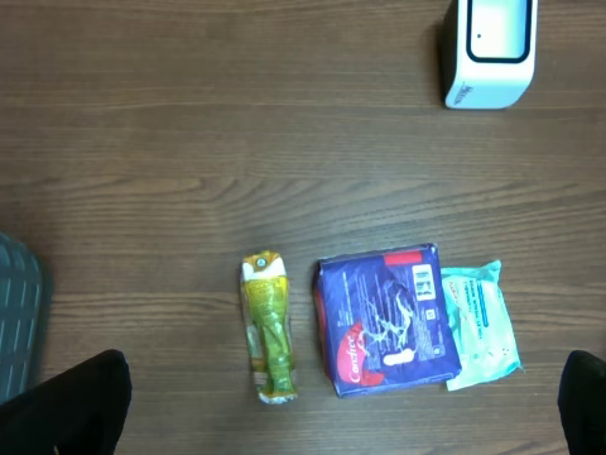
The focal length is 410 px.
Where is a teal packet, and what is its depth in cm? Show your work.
Position in the image: (480, 324)
Endpoints: (469, 268), (485, 381)
Size in pixels = sqrt((485 - 469)^2 + (381 - 268)^2) = 114 px
Real size ≈ 11.4 cm
Depth = focal length * real size / size in pixels = 410 * 11.4 / 114 = 41.0 cm
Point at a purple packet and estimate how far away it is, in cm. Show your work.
Position in the image: (384, 333)
Endpoints: (374, 252), (396, 387)
Size in pixels = sqrt((396 - 374)^2 + (387 - 252)^2) = 137 px
Real size ≈ 12.4 cm
Depth = focal length * real size / size in pixels = 410 * 12.4 / 137 = 37.1 cm
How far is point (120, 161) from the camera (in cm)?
44.3
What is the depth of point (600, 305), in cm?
46.4
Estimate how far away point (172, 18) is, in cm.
48.1
